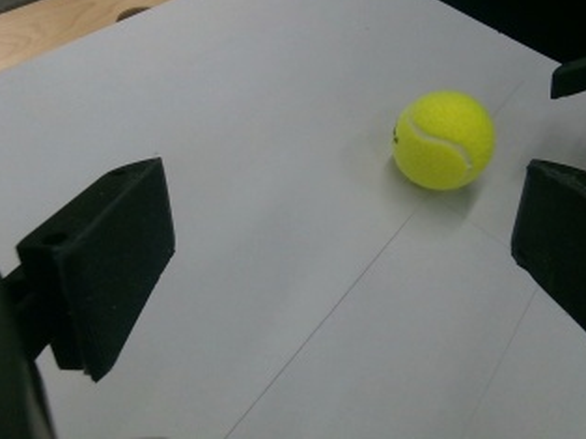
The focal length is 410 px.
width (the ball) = 0.063 m
